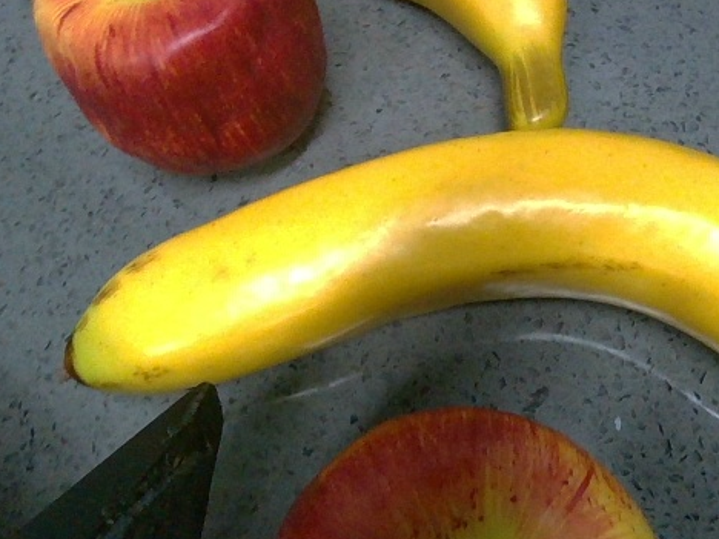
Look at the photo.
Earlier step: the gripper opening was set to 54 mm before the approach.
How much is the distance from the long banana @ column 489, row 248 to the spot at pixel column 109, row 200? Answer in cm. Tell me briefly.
Approximately 12.2 centimetres.
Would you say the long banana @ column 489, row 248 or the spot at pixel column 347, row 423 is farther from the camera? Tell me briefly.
The spot at pixel column 347, row 423 lies farther out.
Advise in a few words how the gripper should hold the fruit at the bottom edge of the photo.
Gently, around its widest part.
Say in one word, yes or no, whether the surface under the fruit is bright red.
No
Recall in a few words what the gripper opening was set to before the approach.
54 mm
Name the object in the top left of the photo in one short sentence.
It is a red apple with some yellow on it.
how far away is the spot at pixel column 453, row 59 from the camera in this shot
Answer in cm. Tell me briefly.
The depth is 19.5 centimetres.
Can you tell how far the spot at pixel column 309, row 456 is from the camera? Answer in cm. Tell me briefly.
About 15.5 centimetres.
